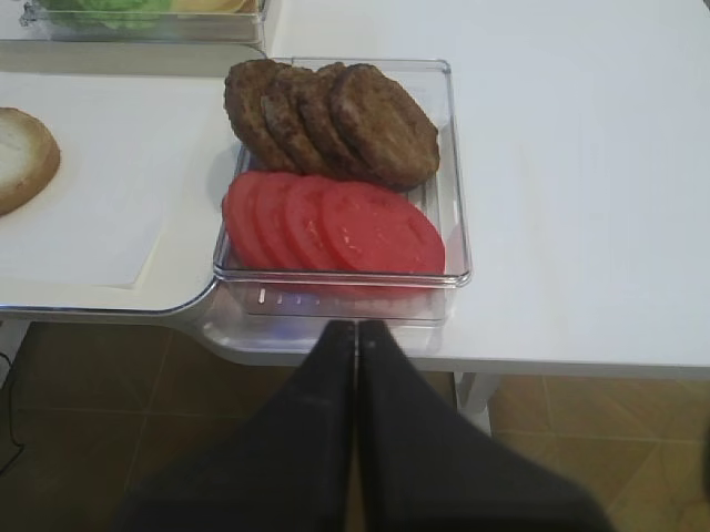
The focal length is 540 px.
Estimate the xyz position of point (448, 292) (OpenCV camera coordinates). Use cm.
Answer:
(5.1, 2.4, 30.5)

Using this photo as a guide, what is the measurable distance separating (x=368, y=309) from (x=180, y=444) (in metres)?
0.911

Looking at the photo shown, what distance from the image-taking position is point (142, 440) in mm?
1071

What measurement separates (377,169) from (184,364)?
96.9 centimetres

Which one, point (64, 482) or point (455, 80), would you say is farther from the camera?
point (64, 482)

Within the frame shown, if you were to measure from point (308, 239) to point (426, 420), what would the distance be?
0.217 meters

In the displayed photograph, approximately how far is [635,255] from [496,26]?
269mm

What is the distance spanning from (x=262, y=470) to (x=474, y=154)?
1.185 feet

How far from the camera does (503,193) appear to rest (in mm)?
373

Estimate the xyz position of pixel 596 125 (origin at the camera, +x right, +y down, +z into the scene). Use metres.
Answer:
(0.181, -0.094, 0.415)

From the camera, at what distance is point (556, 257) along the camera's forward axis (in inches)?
13.34

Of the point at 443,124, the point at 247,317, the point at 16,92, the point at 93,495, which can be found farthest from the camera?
the point at 93,495

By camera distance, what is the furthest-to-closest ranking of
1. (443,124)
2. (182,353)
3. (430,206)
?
(182,353) > (443,124) > (430,206)

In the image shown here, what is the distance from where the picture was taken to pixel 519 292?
323mm

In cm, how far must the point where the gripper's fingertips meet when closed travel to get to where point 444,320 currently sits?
19.5

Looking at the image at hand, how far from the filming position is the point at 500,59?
470 mm

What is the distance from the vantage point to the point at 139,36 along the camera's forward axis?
0.441m

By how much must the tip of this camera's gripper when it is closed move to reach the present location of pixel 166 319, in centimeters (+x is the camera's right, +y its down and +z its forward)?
(-10.3, 1.3, 17.1)

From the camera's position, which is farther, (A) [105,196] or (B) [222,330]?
(A) [105,196]

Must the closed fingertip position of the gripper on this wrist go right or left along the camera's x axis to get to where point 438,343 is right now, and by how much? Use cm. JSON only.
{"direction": "right", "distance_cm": 4.6}

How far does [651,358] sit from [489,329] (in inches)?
3.41

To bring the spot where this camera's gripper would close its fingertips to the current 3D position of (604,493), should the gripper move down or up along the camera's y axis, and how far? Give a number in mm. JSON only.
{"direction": "down", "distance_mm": 427}

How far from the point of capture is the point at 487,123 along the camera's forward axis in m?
0.418

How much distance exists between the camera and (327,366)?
94mm

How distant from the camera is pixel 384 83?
0.368 metres

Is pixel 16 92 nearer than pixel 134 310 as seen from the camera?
No

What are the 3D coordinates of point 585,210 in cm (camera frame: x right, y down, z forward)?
(15.1, -2.6, 36.3)
